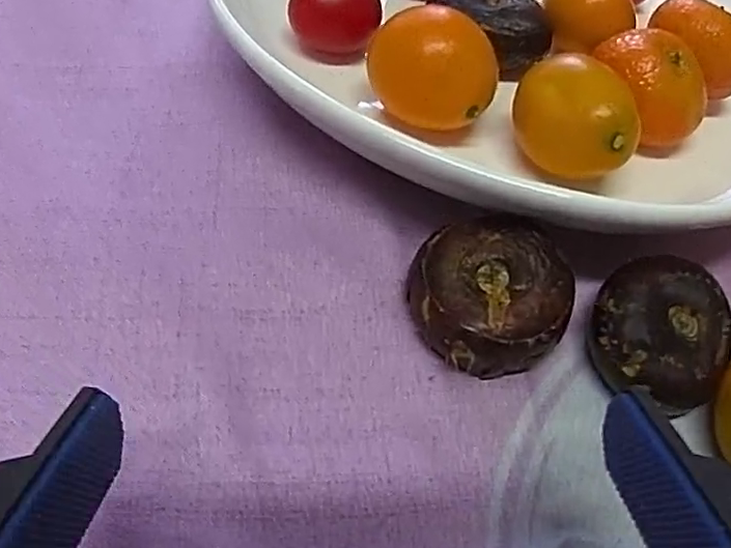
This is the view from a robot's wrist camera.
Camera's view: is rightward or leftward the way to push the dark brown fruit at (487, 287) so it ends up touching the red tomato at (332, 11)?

leftward

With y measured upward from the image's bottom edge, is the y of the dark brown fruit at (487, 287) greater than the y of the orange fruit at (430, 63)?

no

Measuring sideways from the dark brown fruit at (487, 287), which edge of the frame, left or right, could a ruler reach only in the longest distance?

left

